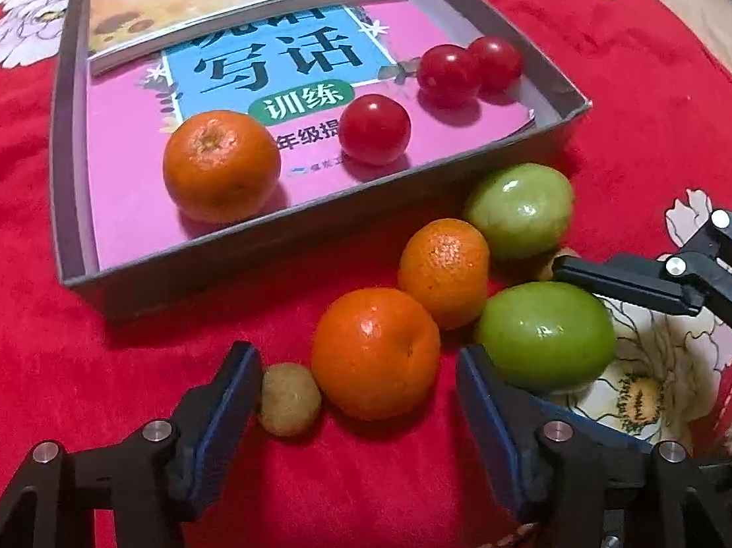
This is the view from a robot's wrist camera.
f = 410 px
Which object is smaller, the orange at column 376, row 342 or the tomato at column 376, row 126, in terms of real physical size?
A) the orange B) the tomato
B
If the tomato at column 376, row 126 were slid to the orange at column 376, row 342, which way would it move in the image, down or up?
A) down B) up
A
